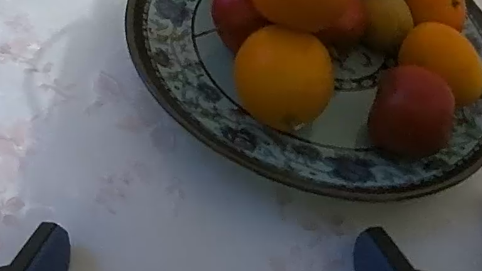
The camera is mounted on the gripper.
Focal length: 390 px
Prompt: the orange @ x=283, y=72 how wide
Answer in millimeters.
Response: Looks like 34 millimeters.

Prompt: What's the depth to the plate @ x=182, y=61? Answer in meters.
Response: 0.151 meters or so.

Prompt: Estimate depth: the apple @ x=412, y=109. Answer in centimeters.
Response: The apple @ x=412, y=109 sits about 11.0 centimeters away.

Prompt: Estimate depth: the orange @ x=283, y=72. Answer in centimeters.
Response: I'd estimate 11.8 centimeters.

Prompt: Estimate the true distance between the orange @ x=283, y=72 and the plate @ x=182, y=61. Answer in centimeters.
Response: Roughly 4.8 centimeters.

